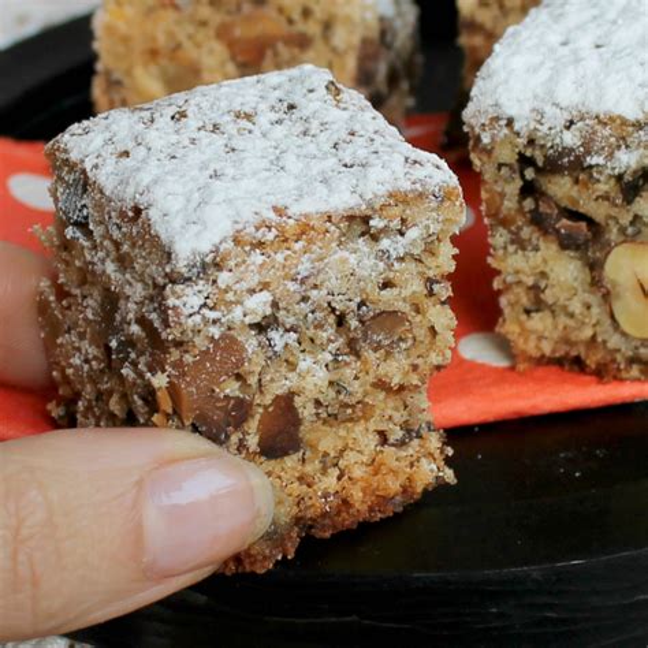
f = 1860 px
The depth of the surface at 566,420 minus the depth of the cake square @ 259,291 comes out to 1.2 inches.
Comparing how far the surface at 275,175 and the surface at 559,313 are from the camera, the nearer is the surface at 275,175.
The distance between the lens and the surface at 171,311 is 7.2 inches.
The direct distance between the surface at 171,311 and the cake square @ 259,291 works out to 0.4 inches.
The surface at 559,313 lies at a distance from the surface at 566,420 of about 0.5 inches.
